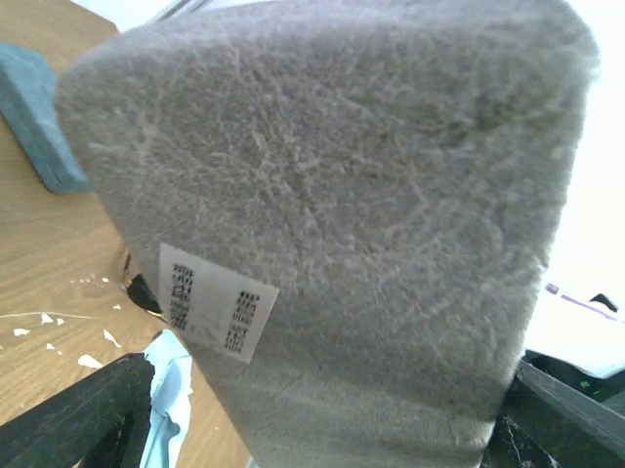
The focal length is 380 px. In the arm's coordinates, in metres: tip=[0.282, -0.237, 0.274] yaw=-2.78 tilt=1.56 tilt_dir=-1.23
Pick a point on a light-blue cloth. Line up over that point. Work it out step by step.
Light-blue cloth: at (170, 416)
Where the gripper would land: (254, 403)
Error right in the picture ~ 0.128 m (as if seen from straight overhead; perspective puts the point's pixel left of the landing spot)
Error up in the picture ~ 0.176 m (as if seen from straight overhead; perspective puts the point's pixel below the landing spot)
Picture right, in the arm's axes = (cos(yaw), sin(yaw)) = (cos(-2.78), sin(-2.78)) = (-0.935, -0.354)
Picture up, in the arm's axes = (-sin(yaw), cos(yaw)) = (0.354, -0.935)
Move = error right * picture right + error up * picture up = 0.128 * (-0.935, -0.354) + 0.176 * (0.354, -0.935) = (-0.057, -0.210) m
New position = tip + move = (0.282, -0.237) + (-0.057, -0.210) = (0.225, -0.447) m
Distance to move = sqrt((-0.057)**2 + (-0.210)**2) = 0.218 m
Lined up before the move (within 0.02 m)? 0.218 >= 0.02, so no
